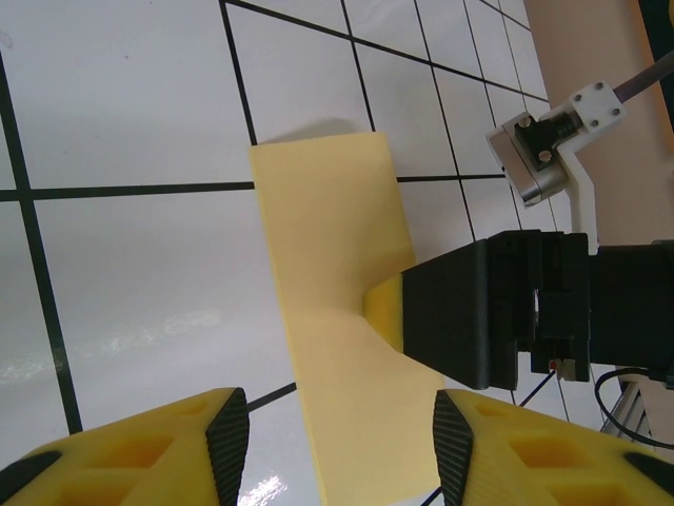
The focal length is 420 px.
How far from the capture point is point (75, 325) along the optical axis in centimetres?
14.5

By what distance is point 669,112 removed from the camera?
0.52m

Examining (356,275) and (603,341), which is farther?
(356,275)

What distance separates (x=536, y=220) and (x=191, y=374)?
1.326 ft

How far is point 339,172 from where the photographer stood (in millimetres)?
250

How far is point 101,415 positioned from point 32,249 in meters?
0.06

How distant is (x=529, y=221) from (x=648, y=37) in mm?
318

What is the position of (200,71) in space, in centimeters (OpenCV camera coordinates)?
(-6.4, -8.8, 19.7)

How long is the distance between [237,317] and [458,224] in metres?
0.21

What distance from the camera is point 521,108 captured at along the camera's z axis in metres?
0.48

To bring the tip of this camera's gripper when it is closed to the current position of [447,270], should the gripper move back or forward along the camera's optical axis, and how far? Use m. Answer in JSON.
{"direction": "forward", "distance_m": 0.078}

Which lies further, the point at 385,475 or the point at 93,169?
the point at 385,475

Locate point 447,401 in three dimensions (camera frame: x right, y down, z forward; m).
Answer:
(0.023, 0.029, 0.084)

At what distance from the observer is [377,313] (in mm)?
213

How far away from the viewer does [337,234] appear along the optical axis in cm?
24.0

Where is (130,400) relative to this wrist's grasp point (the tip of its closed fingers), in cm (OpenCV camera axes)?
(-7.7, 1.9, 5.8)

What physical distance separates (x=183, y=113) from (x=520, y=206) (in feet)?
1.16

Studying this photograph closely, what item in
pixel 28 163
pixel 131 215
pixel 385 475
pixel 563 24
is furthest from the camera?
pixel 563 24

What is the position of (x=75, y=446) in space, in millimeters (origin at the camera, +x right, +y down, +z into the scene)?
(-42, 31, 67)

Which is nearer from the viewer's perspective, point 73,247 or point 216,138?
point 73,247

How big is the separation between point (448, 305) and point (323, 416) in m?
0.09

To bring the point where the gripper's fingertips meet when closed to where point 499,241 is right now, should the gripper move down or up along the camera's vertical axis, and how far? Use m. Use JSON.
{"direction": "up", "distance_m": 0.040}

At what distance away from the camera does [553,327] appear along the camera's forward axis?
0.16m

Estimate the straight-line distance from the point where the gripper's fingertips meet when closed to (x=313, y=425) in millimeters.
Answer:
122

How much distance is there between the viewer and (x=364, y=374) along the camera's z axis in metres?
0.23

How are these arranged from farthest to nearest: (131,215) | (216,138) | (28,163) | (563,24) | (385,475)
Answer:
1. (563,24)
2. (385,475)
3. (216,138)
4. (131,215)
5. (28,163)

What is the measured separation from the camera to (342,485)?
0.21 meters
